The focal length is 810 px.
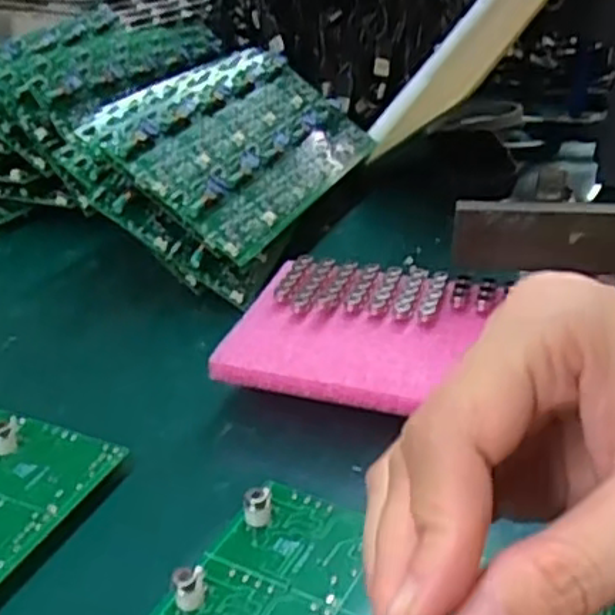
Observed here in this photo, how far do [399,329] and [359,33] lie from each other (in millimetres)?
377

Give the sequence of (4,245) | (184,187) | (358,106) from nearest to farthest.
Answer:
(184,187), (4,245), (358,106)

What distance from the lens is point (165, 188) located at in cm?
45.4

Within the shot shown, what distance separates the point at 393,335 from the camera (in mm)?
387

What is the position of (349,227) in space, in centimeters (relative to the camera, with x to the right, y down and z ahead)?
(2.9, -5.5, 56.6)

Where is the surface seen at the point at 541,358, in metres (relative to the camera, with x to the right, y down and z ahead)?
(0.049, 0.011, 0.171)

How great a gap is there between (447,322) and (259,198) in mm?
161

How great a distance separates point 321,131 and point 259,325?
23.0 centimetres

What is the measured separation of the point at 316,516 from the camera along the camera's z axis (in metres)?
0.307

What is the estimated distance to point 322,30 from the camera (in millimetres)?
704

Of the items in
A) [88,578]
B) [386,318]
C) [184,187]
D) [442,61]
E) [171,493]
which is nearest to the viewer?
[88,578]

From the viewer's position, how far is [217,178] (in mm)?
487

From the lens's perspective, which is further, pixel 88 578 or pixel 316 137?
pixel 316 137

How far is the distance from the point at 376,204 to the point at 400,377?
249 mm

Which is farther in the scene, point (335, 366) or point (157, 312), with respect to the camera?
point (157, 312)

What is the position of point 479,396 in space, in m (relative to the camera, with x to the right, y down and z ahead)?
(0.035, 0.018, 0.167)

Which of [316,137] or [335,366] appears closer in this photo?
[335,366]

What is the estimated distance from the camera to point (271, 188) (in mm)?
512

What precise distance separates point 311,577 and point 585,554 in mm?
142

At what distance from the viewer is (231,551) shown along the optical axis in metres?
0.289

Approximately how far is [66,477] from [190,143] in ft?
0.791

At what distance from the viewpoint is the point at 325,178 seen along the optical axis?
560 mm

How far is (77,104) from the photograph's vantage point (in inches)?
21.59
